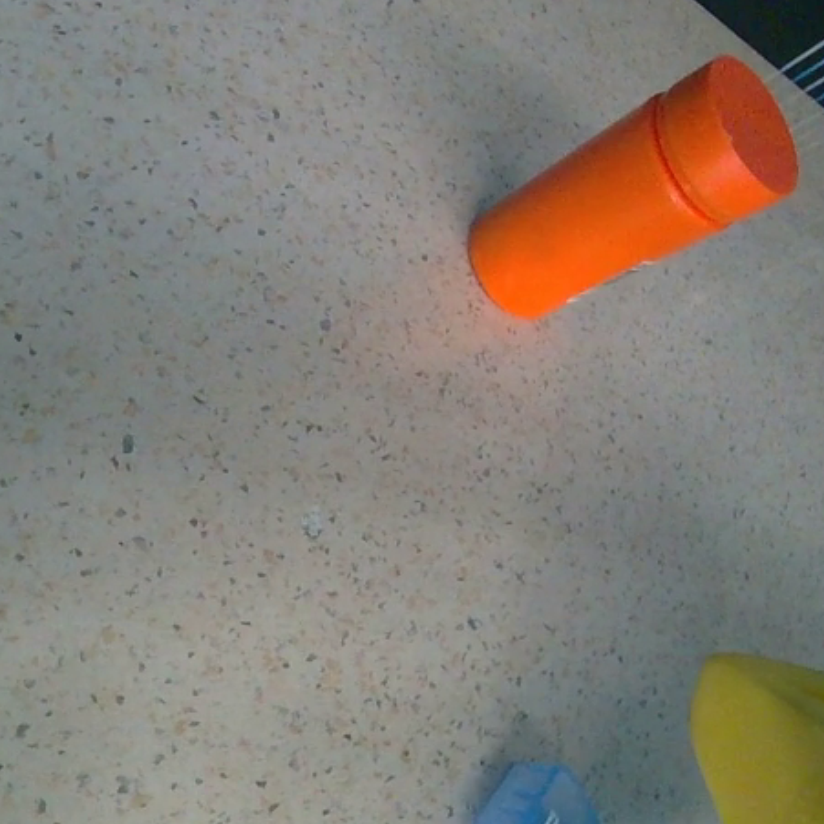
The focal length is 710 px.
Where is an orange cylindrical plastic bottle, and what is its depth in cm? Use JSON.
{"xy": [704, 154], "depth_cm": 21.9}
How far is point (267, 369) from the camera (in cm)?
23.5
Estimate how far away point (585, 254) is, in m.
0.26
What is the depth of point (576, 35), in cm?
40.2
